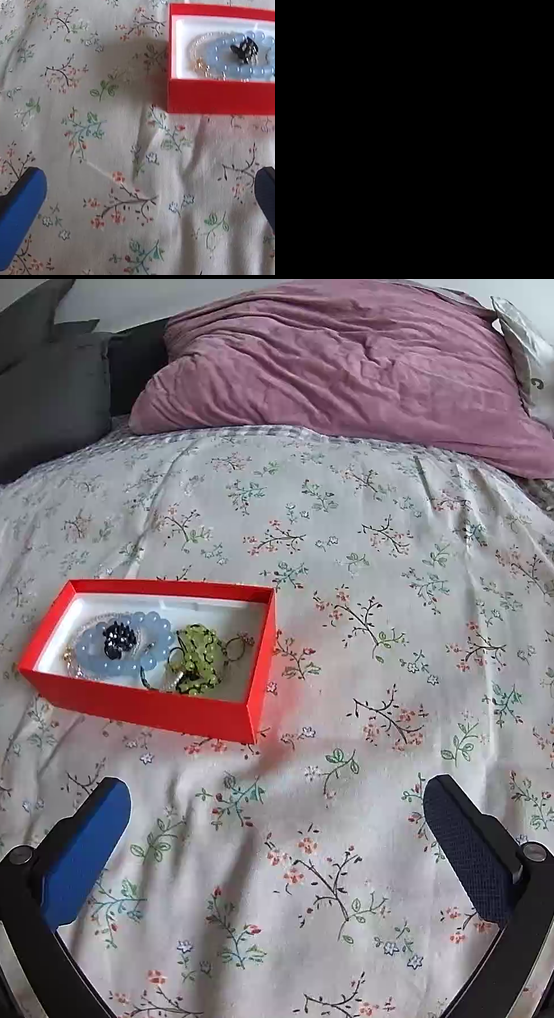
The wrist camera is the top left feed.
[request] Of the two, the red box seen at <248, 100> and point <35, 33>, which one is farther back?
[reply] point <35, 33>
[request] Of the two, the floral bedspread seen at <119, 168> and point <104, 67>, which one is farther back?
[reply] point <104, 67>
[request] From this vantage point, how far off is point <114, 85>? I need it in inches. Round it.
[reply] 9
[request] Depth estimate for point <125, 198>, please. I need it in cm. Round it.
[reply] 20
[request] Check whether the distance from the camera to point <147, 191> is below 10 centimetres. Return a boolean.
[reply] false
